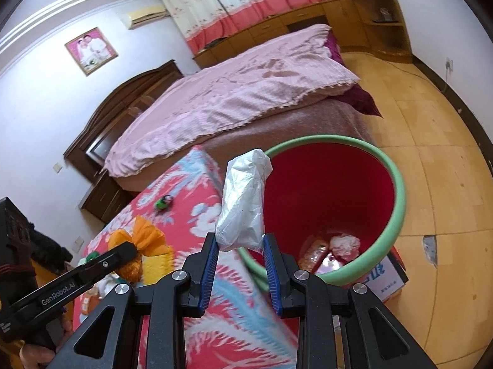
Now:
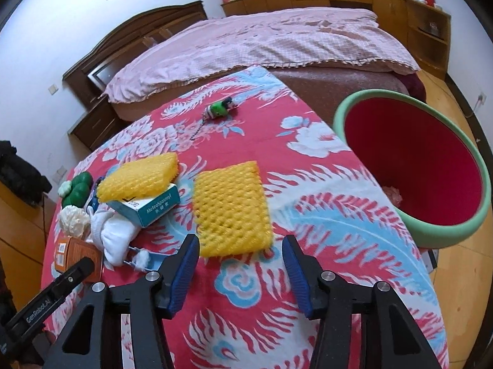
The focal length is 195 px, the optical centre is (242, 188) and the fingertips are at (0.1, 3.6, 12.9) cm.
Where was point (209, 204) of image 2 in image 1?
[145, 280]
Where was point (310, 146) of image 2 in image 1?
[202, 229]
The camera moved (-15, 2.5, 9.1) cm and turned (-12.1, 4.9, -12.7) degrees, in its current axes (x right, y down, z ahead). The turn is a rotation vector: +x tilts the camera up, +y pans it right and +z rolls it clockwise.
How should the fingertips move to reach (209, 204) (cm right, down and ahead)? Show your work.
Same point in image 1: (145, 280)
Lens distortion: too large to triangulate
Estimated depth ≈ 15.1 cm
Right of the camera ≈ -2.7 cm
Down from the camera ≈ 1.3 cm
Offset = (right, down, depth) - fingertips = (-2.7, 1.3, 15.1) - (0.1, 3.6, 12.9) = (-2.8, -2.3, 2.2) cm
If I closed now, would that point be between the fingertips? no
